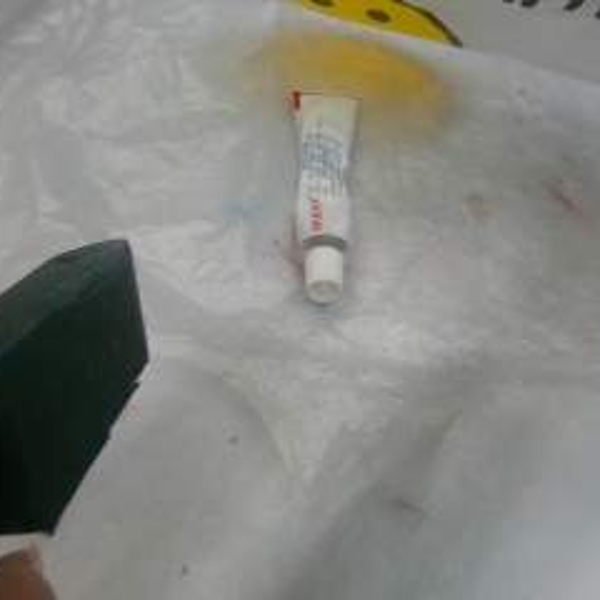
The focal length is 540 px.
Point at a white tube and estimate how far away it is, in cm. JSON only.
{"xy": [323, 113], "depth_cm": 25.7}
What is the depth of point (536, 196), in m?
0.255
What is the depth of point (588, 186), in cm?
26.4
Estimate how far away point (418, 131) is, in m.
0.272
